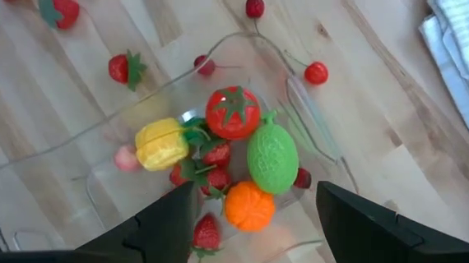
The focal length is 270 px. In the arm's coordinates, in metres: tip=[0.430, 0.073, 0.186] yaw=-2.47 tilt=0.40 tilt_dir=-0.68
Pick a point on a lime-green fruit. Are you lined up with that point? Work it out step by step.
Lime-green fruit: pixel (272, 159)
Going straight down, the gripper lands at: (263, 170)
Offset right in the image ~ 0.009 m
Offset up in the image ~ 0.011 m
Image right, in the arm's axes = (cos(yaw), sin(yaw)) = (cos(-2.47), sin(-2.47)) = (-0.783, -0.622)
Image up, in the arm's axes = (-sin(yaw), cos(yaw)) = (0.622, -0.783)
Move = offset right * image right + offset up * image up = 0.009 * (-0.783, -0.622) + 0.011 * (0.622, -0.783) = (0.000, -0.014) m
Goal = tip + move = (0.430, 0.073) + (0.000, -0.014) = (0.430, 0.059) m
Distance to move = sqrt(0.000**2 + (-0.014)**2) = 0.014 m
Lined up (within 0.02 m)? 0.014 < 0.02, so yes
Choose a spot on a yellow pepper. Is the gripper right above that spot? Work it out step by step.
Yellow pepper: pixel (163, 143)
Going straight down, the gripper lands at: (263, 170)
Offset right in the image ~ -0.097 m
Offset up in the image ~ 0.026 m
Image right, in the arm's axes = (cos(yaw), sin(yaw)) = (cos(-2.47), sin(-2.47)) = (-0.783, -0.622)
Image up, in the arm's axes = (-sin(yaw), cos(yaw)) = (0.622, -0.783)
Move = offset right * image right + offset up * image up = -0.097 * (-0.783, -0.622) + 0.026 * (0.622, -0.783) = (0.092, 0.040) m
Goal = tip + move = (0.430, 0.073) + (0.092, 0.040) = (0.522, 0.113) m
Distance to move = sqrt(0.092**2 + 0.040**2) = 0.100 m
Lined up (within 0.02 m)? 0.100 >= 0.02, so no
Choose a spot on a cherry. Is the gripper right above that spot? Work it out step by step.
Cherry: pixel (315, 72)
Going straight down, the gripper lands at: (263, 170)
Offset right in the image ~ 0.055 m
Offset up in the image ~ 0.101 m
Image right, in the arm's axes = (cos(yaw), sin(yaw)) = (cos(-2.47), sin(-2.47)) = (-0.783, -0.622)
Image up, in the arm's axes = (-sin(yaw), cos(yaw)) = (0.622, -0.783)
Move = offset right * image right + offset up * image up = 0.055 * (-0.783, -0.622) + 0.101 * (0.622, -0.783) = (0.020, -0.113) m
Goal = tip + move = (0.430, 0.073) + (0.020, -0.113) = (0.450, -0.040) m
Distance to move = sqrt(0.020**2 + (-0.113)**2) = 0.115 m
Lined up (within 0.02 m)? 0.115 >= 0.02, so no
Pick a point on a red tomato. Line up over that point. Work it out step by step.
Red tomato: pixel (232, 113)
Going straight down, the gripper lands at: (263, 170)
Offset right in the image ~ -0.028 m
Offset up in the image ~ 0.053 m
Image right, in the arm's axes = (cos(yaw), sin(yaw)) = (cos(-2.47), sin(-2.47)) = (-0.783, -0.622)
Image up, in the arm's axes = (-sin(yaw), cos(yaw)) = (0.622, -0.783)
Move = offset right * image right + offset up * image up = -0.028 * (-0.783, -0.622) + 0.053 * (0.622, -0.783) = (0.055, -0.024) m
Goal = tip + move = (0.430, 0.073) + (0.055, -0.024) = (0.485, 0.049) m
Distance to move = sqrt(0.055**2 + (-0.024)**2) = 0.060 m
Already lined up (within 0.02 m)? 0.060 >= 0.02, so no
